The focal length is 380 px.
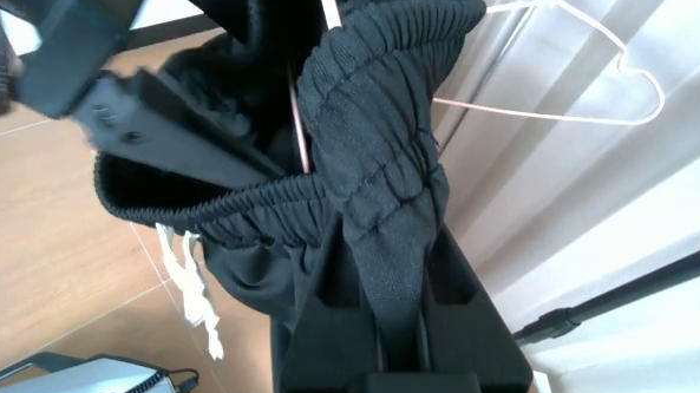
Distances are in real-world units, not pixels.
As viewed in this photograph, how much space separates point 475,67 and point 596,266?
588mm

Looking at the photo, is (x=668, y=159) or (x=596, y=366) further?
(x=596, y=366)

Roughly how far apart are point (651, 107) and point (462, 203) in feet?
1.935

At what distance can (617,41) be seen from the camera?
0.656 meters

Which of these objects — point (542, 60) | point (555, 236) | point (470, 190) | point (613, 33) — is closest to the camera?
point (613, 33)

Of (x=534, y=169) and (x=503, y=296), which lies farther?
(x=503, y=296)

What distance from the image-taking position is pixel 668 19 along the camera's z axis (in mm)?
608

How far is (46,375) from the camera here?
2.771ft

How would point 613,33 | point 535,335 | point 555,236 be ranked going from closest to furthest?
point 535,335 < point 613,33 < point 555,236

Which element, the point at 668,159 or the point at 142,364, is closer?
the point at 668,159

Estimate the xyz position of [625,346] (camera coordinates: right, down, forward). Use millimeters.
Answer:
(715, 390, 972)

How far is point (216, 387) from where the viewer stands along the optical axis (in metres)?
1.119

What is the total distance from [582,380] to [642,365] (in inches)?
9.32

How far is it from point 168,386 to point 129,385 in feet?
0.274

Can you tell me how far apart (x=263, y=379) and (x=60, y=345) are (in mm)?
591

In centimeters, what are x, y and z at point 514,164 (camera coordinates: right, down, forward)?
(41.8, -8.1, 97.3)

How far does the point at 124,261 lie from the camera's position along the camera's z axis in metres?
1.252

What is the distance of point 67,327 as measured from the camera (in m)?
1.110

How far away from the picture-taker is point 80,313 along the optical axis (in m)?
1.138

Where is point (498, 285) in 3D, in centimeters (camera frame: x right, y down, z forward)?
(48.3, 28.9, 123.3)

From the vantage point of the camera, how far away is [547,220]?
1.008 metres

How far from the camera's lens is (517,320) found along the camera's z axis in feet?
4.156

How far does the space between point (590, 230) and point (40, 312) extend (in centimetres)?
152.1
